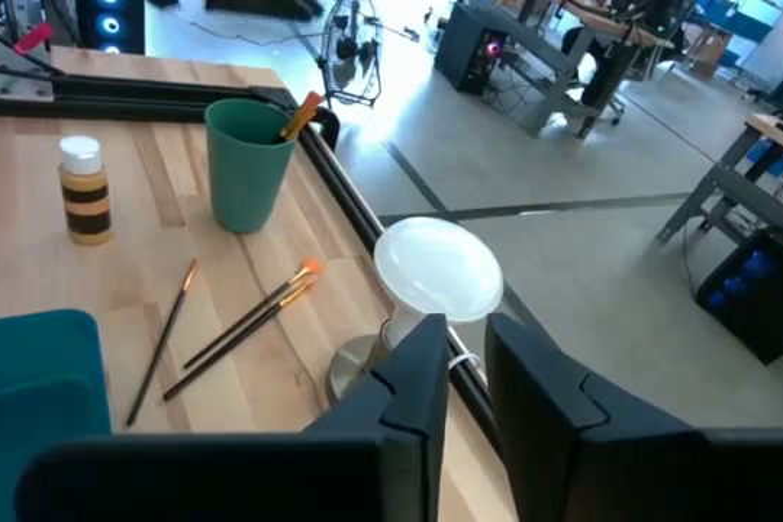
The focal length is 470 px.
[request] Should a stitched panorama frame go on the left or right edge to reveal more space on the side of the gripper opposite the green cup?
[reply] right
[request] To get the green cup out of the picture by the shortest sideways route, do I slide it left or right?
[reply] left
